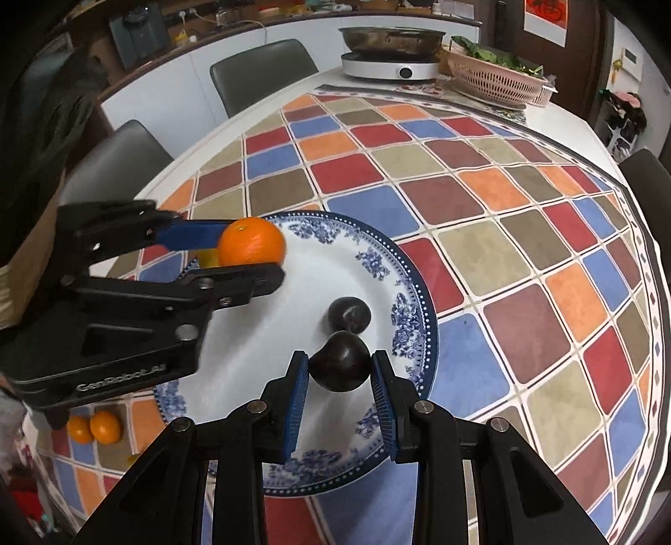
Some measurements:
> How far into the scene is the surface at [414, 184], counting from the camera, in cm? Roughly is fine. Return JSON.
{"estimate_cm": 24}
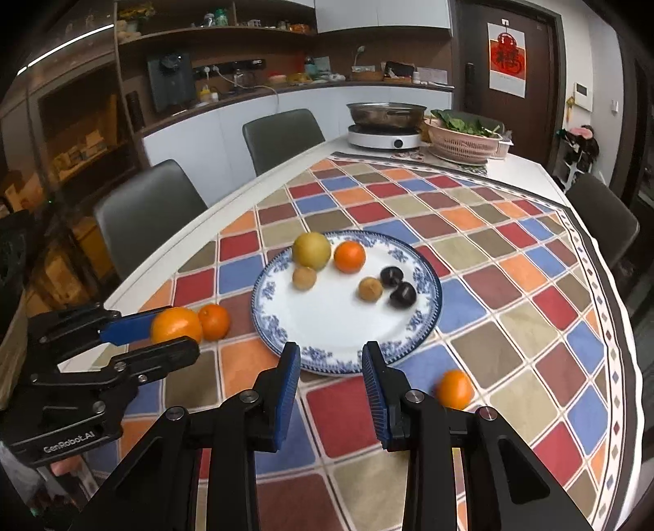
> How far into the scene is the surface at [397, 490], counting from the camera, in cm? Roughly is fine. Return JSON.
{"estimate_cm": 14}
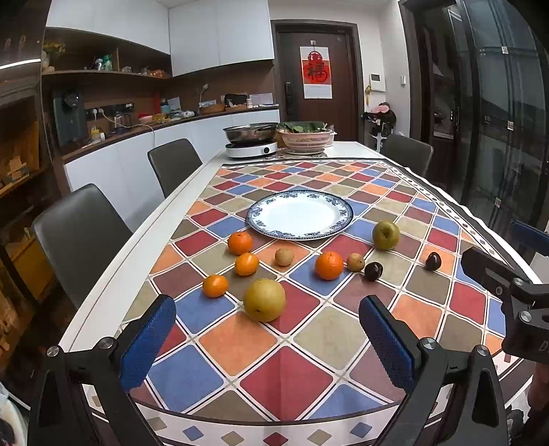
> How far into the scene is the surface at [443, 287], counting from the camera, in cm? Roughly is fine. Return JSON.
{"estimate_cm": 25}
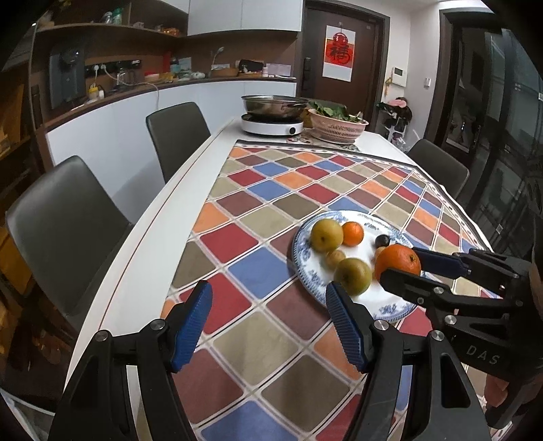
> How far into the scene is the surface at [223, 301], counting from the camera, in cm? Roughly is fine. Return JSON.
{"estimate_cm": 24}
